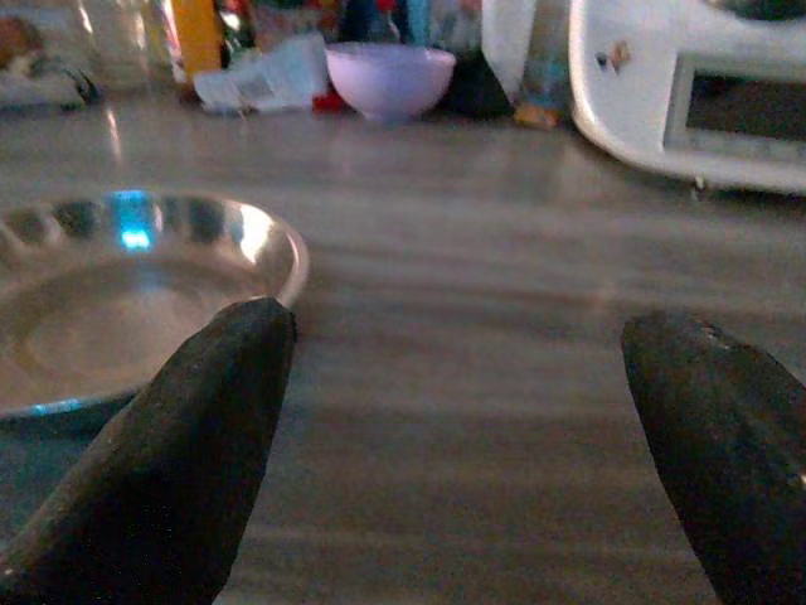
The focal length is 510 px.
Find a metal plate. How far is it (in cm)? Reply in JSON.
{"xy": [110, 277], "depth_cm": 22.1}
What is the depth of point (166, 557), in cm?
6.1
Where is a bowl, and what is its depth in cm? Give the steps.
Pixel: (370, 74)
Edges: (333, 82), (448, 82)
Span in pixels = 448 - 333 = 115 px
Real span: about 12.0 cm
Distance = focal length * real span / span in pixels = 510 * 12.0 / 115 = 53.2 cm
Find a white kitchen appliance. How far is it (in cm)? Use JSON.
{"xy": [689, 87], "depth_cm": 39.3}
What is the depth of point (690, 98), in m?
0.392
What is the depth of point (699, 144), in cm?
38.5
